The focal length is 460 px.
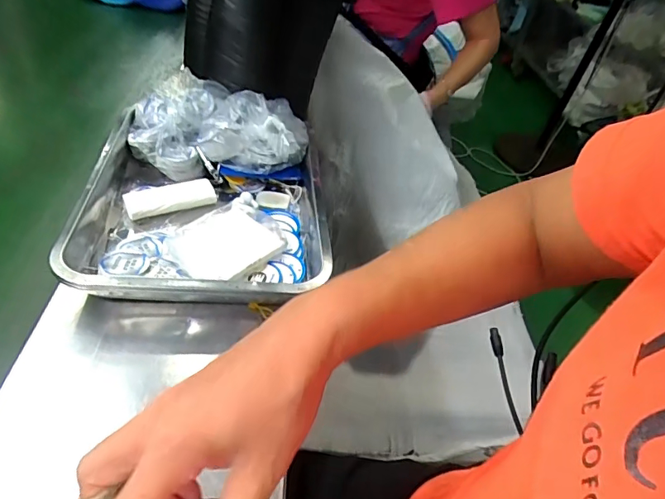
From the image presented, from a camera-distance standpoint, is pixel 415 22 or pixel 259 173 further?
pixel 415 22

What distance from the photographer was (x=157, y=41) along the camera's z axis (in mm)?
1150

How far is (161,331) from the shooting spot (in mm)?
478

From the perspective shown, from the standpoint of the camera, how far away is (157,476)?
7.53 inches

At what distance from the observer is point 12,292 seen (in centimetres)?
48.2

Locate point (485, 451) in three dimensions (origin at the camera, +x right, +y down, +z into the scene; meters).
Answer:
(0.326, 0.430, 0.988)

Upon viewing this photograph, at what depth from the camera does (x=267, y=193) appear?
0.626m

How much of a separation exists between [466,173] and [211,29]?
0.950 m

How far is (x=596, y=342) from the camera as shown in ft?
0.685

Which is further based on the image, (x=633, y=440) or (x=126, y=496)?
(x=126, y=496)

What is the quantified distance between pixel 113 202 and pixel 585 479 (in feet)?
1.835

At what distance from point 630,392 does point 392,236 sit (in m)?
0.848

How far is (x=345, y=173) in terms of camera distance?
101.9 cm

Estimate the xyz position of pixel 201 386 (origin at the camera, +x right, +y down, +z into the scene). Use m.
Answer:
(-0.059, 0.061, 0.208)

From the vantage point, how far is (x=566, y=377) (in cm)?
21.8

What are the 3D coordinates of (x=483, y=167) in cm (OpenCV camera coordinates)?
(84.6, -46.1, 260.4)

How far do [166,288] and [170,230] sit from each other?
0.140 m

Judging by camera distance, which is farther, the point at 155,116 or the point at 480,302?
the point at 155,116

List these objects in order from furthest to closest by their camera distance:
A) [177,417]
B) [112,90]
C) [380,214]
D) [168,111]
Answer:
[380,214] > [112,90] > [168,111] > [177,417]

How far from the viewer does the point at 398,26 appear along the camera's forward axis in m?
1.088

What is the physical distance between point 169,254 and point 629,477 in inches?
17.99

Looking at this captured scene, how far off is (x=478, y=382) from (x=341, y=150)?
22.60 inches

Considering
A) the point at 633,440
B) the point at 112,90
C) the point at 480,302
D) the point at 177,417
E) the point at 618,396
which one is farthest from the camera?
the point at 112,90
